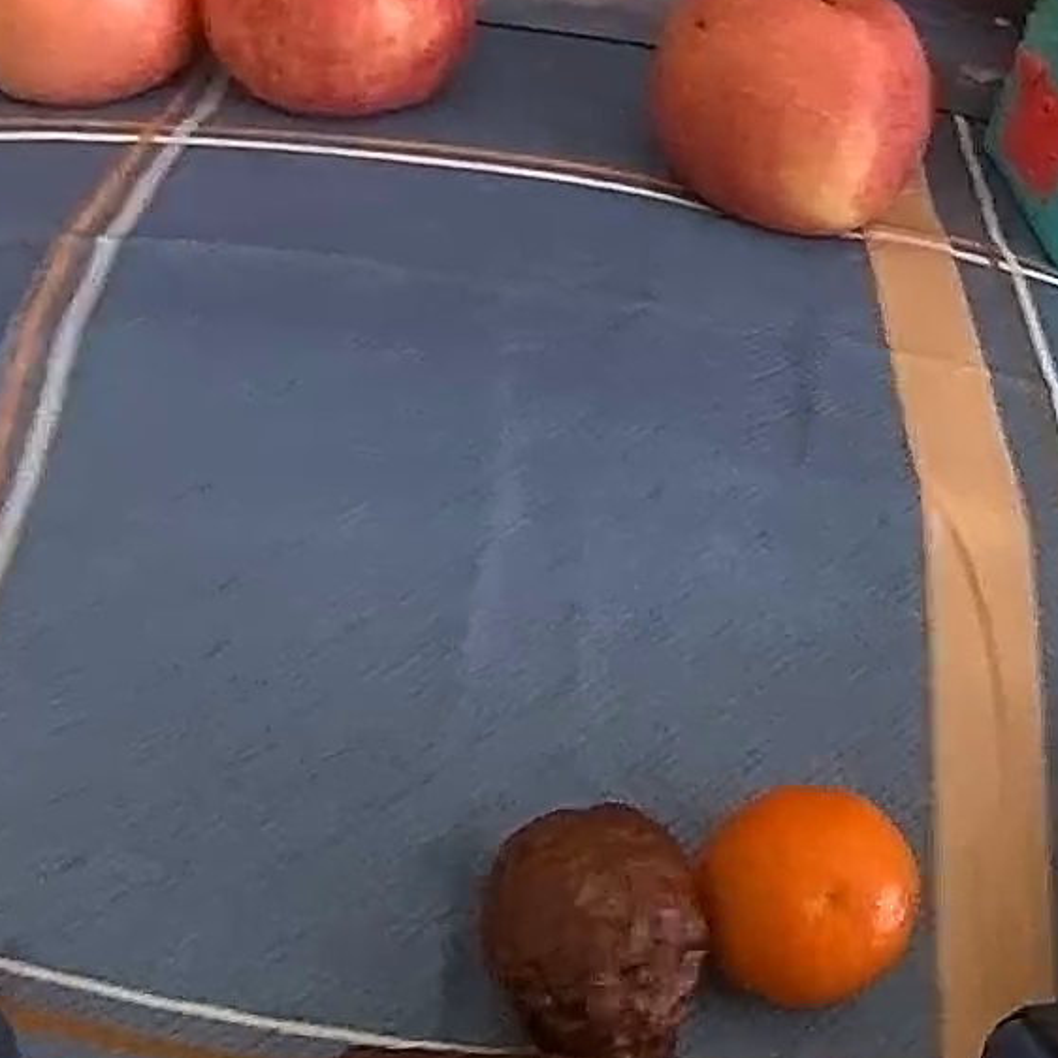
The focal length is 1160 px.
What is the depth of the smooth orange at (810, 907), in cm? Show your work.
Actual span ~ 3.5 cm
Opposite edges: (810, 787), (810, 1006)
Span in the image = 1006 - 787 = 219 px
Distance = focal length * actual span / span in the image = 1160 * 3.5 / 219 = 18.5 cm
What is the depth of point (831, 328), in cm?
26.3
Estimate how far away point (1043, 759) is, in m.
0.212
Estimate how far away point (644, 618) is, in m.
0.219
